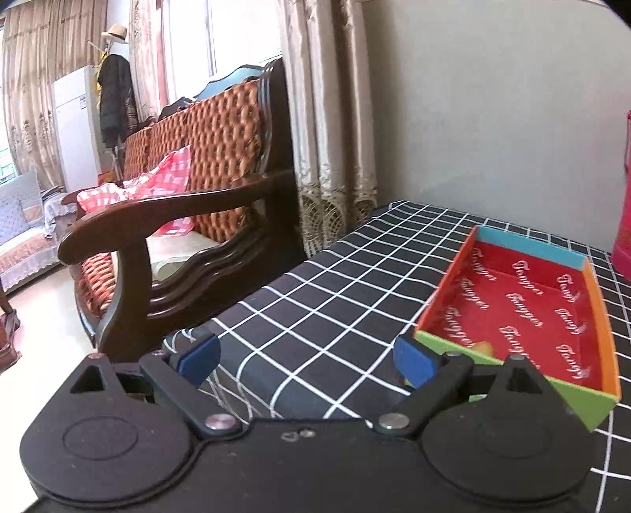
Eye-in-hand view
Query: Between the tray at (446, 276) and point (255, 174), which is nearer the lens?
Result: The tray at (446, 276)
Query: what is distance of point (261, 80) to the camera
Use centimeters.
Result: 64.2 centimeters
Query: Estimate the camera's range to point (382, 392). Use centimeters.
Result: 20.3 centimeters
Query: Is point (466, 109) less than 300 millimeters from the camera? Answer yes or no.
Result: No
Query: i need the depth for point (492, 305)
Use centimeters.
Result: 27.3 centimeters
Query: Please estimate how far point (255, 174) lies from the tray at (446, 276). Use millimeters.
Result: 590 millimeters
